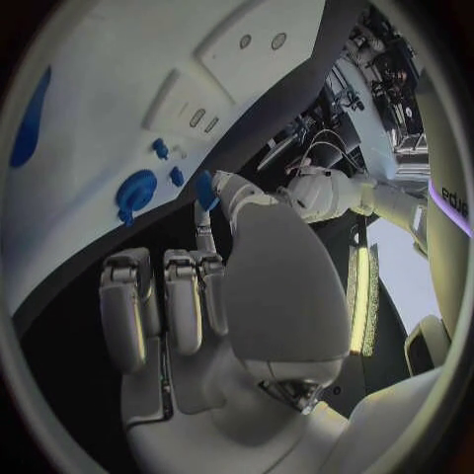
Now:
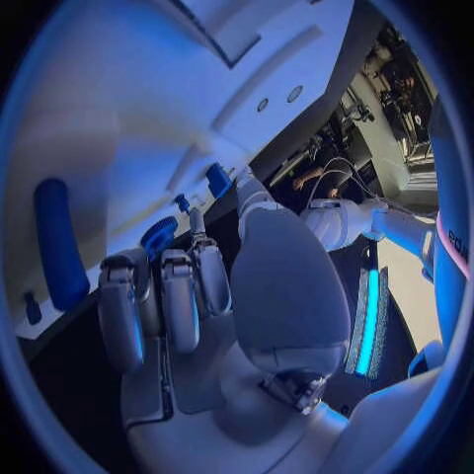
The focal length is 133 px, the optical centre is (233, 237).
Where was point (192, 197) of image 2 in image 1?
[173, 149]
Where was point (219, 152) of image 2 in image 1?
[201, 91]
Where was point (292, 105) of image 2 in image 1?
[277, 54]
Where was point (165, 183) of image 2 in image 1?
[140, 116]
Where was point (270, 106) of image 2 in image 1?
[252, 45]
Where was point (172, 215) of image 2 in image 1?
[150, 169]
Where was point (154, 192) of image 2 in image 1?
[129, 125]
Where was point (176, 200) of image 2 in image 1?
[153, 146]
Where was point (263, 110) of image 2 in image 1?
[245, 48]
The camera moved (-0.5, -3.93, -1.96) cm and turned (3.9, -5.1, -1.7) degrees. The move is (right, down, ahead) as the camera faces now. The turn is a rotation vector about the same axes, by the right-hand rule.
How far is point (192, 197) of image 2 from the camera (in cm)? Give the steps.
In image 1: (173, 149)
Lens distortion: too large to triangulate
Depth by eye ≈ 18.8 cm
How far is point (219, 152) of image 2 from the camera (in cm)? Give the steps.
In image 1: (201, 91)
Lens distortion: too large to triangulate
Depth by eye ≈ 13.4 cm
